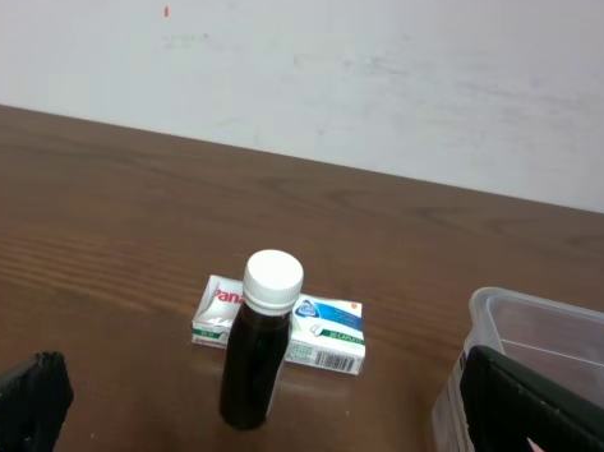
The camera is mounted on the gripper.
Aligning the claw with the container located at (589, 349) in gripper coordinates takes 19.9 cm right and 10.2 cm down.
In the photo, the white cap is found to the right of the gripper.
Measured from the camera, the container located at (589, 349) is 24.3 cm away.
